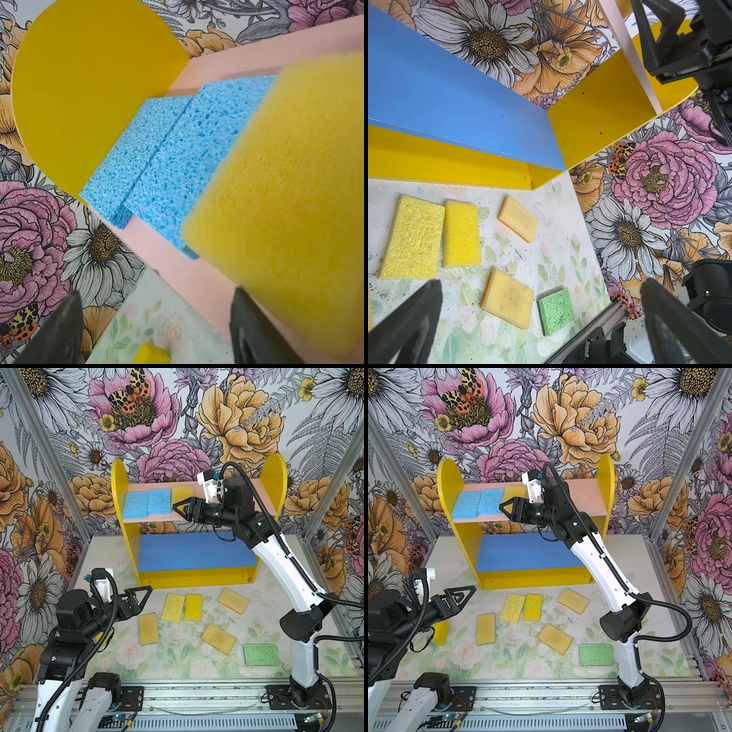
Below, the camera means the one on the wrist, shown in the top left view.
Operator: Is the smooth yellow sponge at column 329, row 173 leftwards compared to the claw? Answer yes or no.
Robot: no
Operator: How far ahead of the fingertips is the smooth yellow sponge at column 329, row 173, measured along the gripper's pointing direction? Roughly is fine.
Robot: I'd say 2cm.
